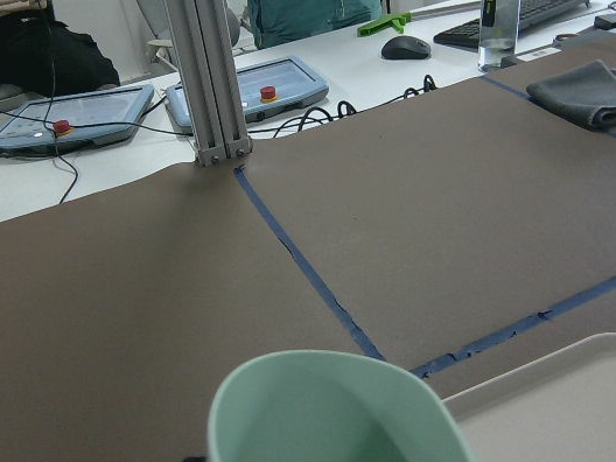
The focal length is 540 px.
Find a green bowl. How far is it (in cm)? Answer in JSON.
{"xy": [299, 407], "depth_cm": 17.6}
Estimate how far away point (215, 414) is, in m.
0.152
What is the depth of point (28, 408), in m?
0.394
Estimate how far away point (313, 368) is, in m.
0.177
